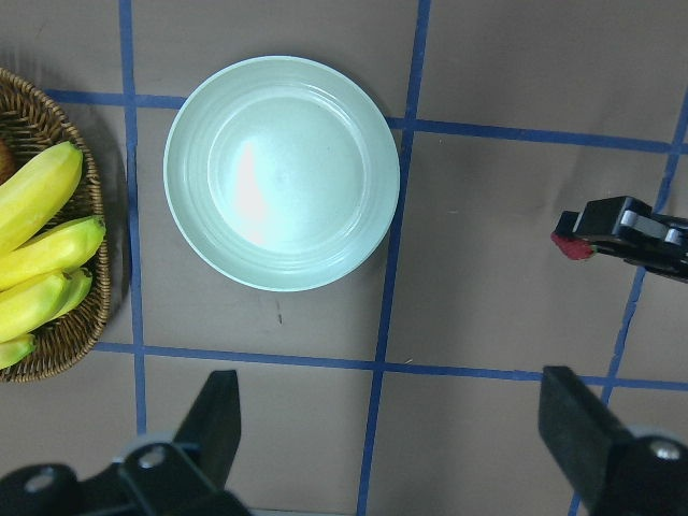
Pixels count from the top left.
Wider than 31 cm? I mean the plate.
No.
The plate — depth (centimeters)? A rough figure will do. Leave out the unit.
44
